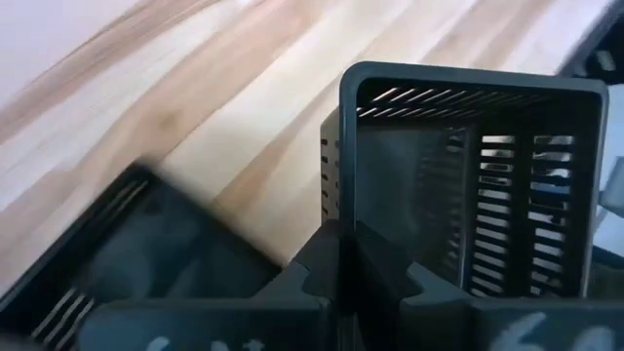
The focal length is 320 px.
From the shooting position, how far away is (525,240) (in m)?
0.151

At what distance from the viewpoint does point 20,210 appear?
0.684 ft

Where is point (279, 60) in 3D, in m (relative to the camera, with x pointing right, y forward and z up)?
(-0.031, 0.273, 0.102)

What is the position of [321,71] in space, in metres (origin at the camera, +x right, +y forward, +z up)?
(0.006, 0.290, 0.098)

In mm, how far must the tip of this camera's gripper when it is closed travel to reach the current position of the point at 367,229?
15

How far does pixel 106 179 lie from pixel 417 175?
0.214 meters

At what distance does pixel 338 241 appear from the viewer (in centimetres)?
8.7

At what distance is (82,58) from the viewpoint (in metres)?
0.216

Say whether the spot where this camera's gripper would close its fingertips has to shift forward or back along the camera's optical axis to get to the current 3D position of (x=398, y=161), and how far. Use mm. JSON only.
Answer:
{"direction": "forward", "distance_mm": 53}

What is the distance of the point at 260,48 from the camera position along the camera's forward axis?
10.48 inches

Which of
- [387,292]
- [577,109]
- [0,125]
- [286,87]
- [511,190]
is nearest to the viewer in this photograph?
[387,292]

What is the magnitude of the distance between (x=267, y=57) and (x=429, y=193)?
0.596ft

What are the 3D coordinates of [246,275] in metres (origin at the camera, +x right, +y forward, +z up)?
(-0.057, 0.261, -0.080)

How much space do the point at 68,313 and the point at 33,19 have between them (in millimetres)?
198

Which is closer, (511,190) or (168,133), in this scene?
(511,190)

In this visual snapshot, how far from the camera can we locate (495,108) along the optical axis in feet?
0.457

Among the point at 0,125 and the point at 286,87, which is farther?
the point at 286,87

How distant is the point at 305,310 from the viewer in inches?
1.35

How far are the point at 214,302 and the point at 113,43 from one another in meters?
0.255

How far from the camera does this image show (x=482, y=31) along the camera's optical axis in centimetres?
36.0

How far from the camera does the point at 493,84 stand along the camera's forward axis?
10.5 cm

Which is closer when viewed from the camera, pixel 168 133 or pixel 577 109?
pixel 577 109

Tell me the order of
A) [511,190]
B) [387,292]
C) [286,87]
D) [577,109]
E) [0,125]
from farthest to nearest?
[286,87], [0,125], [511,190], [577,109], [387,292]

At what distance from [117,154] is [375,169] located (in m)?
0.188

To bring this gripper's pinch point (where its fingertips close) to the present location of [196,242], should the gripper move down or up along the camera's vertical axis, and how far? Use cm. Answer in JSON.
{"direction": "down", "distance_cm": 3.1}

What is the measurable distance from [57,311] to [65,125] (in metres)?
0.128

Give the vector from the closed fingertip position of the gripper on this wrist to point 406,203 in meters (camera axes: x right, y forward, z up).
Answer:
(0.038, 0.055, 0.006)
